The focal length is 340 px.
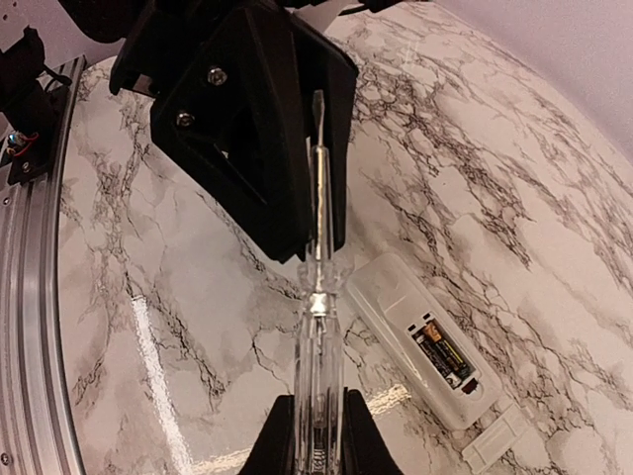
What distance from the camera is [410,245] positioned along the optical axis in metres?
0.263

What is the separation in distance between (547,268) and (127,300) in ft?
1.158

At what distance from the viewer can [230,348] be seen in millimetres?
219

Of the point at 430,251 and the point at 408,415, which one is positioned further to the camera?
the point at 430,251

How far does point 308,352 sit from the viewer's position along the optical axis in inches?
3.55

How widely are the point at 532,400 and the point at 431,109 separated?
316 mm

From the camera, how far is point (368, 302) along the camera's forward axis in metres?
0.218

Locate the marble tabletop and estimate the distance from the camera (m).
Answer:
[148,328], 0.224 m

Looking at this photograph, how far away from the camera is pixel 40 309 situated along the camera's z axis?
225mm

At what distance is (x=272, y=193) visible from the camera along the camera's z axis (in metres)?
0.096

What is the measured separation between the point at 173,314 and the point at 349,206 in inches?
6.45

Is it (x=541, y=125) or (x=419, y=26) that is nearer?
(x=541, y=125)

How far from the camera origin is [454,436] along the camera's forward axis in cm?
18.5

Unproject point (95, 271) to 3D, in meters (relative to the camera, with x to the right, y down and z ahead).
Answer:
(-0.178, 0.030, 0.246)

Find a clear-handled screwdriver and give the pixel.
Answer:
[318, 328]

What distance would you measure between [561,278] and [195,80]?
0.313 metres

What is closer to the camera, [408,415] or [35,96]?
[408,415]

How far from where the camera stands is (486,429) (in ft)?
0.603

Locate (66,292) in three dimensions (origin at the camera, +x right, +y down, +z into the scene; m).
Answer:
(-0.204, 0.048, 0.235)
